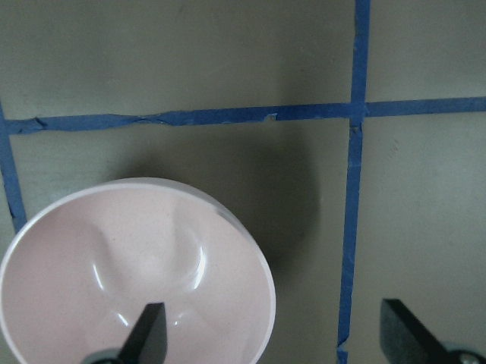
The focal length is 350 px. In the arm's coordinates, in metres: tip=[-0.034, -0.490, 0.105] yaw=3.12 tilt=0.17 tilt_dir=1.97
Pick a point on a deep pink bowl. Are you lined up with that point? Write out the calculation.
Deep pink bowl: pixel (115, 257)
Where the gripper would land: (261, 268)
Offset right in the picture ≈ -0.100 m
Offset up in the picture ≈ -0.018 m (as if seen from straight overhead; perspective puts the point's pixel above the landing spot)
Picture right, in the arm's axes = (cos(yaw), sin(yaw)) = (cos(3.12), sin(3.12)) = (-1.000, 0.022)
Picture up, in the arm's axes = (-sin(yaw), cos(yaw)) = (-0.022, -1.000)
Move = offset right × picture right + offset up × picture up = -0.100 × (-1.000, 0.022) + (-0.018) × (-0.022, -1.000) = (0.100, 0.016) m
Target = tip + move = (-0.034, -0.490) + (0.100, 0.016) = (0.066, -0.474) m
Distance to move = √(0.100² + 0.016²) = 0.101 m
Lined up (within 0.02 m)? 0.101 ≥ 0.02, so no
